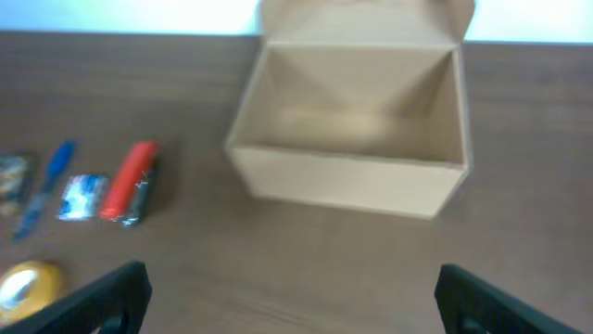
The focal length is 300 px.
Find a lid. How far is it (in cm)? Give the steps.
Position in the image: (345, 22)
Edges: (261, 23), (469, 23)
Size in the image = 469 - 261 = 208 px
True size: about 20.6 cm
Depth = focal length * true size / size in the image = 300 * 20.6 / 208 = 29.7 cm
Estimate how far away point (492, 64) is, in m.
0.392
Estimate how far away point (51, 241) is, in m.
0.351
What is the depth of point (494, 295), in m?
0.071
